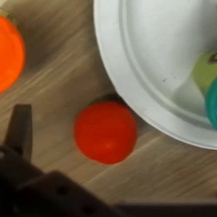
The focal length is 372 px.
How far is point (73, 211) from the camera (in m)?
0.08
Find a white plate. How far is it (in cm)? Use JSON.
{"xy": [162, 9], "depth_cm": 25.7}
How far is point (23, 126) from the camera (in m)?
0.13
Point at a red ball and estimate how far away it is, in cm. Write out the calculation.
Location: (105, 133)
Edge pixels: (85, 106), (127, 156)
Apparent size = sqrt((127 - 85)^2 + (156 - 106)^2) = 65 px
Actual size ≈ 4.4 cm
Distance = focal length * actual size / apparent size = 372 * 4.4 / 65 = 25.2 cm
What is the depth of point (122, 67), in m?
0.25
